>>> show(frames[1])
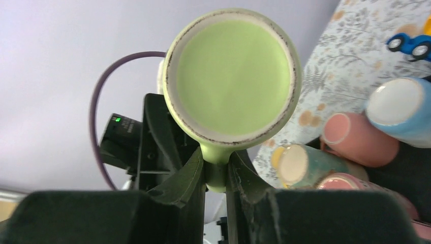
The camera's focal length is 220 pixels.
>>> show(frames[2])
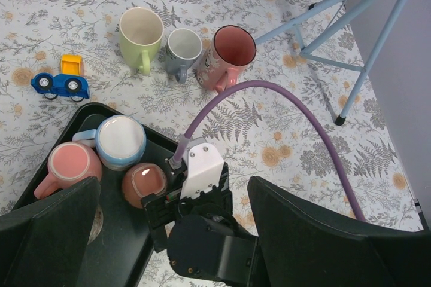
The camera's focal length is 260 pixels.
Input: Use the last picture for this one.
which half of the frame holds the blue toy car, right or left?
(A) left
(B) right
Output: A
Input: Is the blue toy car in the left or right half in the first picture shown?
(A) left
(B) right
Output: B
